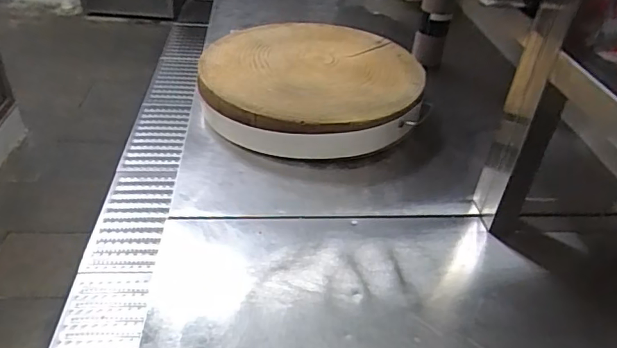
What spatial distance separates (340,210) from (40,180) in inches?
66.71

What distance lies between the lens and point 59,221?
1.915 meters

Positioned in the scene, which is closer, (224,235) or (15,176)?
(224,235)

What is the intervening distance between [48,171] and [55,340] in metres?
0.823

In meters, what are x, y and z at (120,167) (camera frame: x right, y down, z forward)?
(-0.818, -0.029, 2.170)

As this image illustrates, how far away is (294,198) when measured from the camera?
0.815 meters

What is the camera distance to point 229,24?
1506mm

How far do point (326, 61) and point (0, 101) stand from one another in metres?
2.035

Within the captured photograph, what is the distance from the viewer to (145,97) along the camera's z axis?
275.1 cm

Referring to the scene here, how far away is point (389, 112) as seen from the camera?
90.0 cm

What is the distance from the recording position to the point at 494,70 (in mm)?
1227

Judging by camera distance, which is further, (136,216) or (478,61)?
(136,216)

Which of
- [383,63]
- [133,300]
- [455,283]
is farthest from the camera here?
[133,300]

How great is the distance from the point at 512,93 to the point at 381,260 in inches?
12.14

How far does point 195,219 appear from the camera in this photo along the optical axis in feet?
2.525

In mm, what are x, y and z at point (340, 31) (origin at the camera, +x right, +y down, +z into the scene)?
(75, -338, 1179)

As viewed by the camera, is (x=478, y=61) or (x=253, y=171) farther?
(x=478, y=61)

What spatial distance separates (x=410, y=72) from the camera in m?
0.999

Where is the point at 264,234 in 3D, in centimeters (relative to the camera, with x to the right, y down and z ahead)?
(-6.7, 9.1, 75.3)

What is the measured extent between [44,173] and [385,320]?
185.7cm

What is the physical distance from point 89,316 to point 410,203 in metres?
1.182

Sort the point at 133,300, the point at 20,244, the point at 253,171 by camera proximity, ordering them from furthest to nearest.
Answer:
the point at 20,244, the point at 133,300, the point at 253,171

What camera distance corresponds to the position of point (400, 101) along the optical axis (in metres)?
0.923
